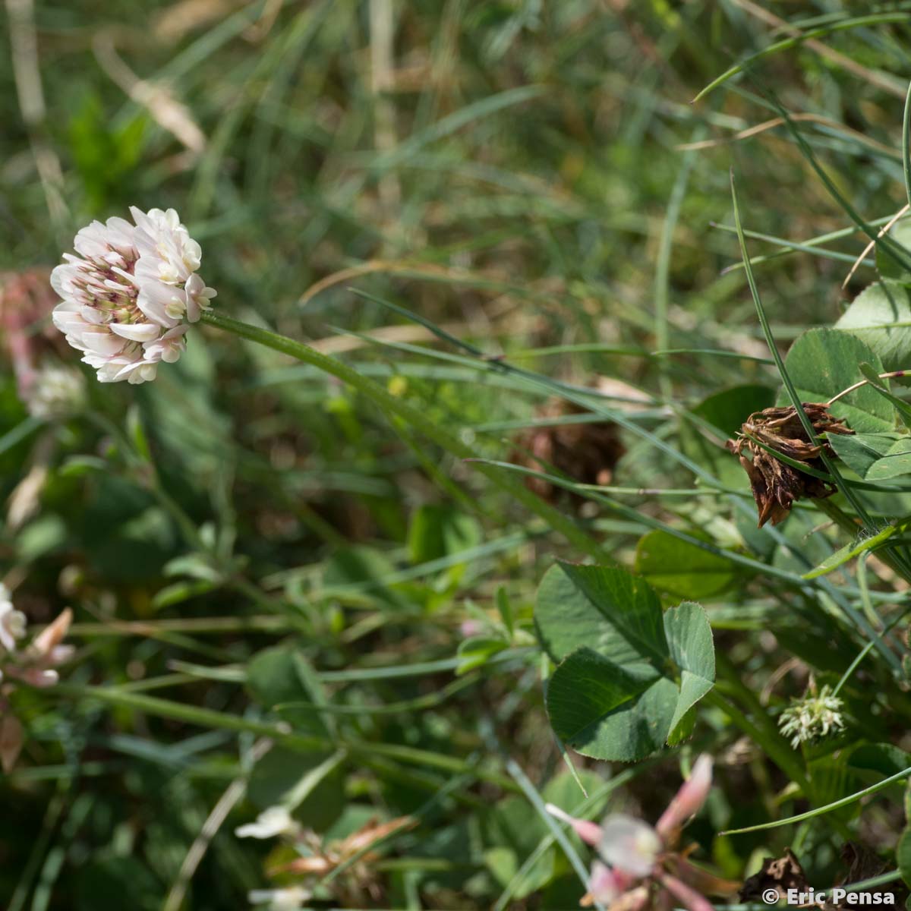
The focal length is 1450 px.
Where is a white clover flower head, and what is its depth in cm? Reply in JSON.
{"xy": [131, 293], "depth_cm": 16.1}
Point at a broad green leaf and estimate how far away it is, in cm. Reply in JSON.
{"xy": [619, 662], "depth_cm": 17.2}
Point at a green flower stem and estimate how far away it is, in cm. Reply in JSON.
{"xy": [406, 416], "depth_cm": 17.0}
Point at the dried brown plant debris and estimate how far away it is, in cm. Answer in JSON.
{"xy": [789, 445], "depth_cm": 15.6}
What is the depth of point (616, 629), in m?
0.17
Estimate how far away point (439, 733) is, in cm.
22.5
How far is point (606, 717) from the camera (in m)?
0.17
